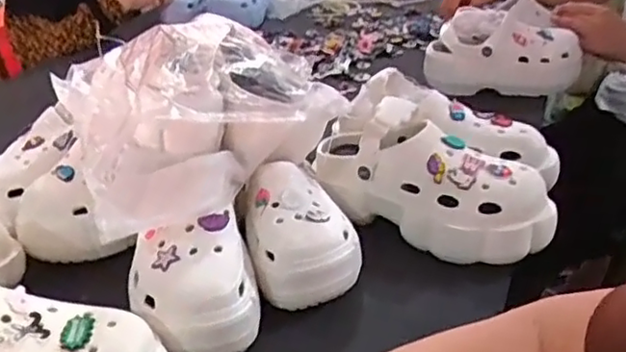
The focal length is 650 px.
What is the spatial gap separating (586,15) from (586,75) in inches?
14.37

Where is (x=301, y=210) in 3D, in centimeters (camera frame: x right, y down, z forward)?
(-1.1, 3.3, 62.8)

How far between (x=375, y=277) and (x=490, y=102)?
1.766 feet

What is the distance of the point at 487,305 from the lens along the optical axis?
61.3 centimetres

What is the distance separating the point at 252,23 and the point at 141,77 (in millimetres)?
828

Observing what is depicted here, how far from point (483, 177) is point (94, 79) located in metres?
0.425

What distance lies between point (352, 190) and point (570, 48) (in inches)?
22.48

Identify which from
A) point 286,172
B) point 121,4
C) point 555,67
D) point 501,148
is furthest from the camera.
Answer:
point 121,4

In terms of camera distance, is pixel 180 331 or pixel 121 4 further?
pixel 121 4

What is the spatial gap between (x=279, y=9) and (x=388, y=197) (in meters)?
0.931

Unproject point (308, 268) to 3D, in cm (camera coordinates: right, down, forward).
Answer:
(-0.4, 8.3, 58.0)

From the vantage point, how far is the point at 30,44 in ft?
4.377

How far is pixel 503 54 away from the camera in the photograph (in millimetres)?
1017

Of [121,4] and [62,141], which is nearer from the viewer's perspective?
[62,141]

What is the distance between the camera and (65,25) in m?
1.339

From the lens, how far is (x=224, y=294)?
538 millimetres

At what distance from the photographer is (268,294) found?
597 millimetres

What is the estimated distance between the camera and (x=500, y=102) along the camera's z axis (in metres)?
1.052

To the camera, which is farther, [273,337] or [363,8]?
[363,8]

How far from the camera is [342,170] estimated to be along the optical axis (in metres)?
0.703

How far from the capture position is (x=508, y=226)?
63.8 centimetres

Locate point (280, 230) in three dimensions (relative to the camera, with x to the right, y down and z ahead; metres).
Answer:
(-0.030, 0.050, 0.598)

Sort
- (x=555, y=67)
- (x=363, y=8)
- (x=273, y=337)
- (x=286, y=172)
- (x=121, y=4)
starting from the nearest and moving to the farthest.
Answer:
(x=273, y=337)
(x=286, y=172)
(x=555, y=67)
(x=121, y=4)
(x=363, y=8)
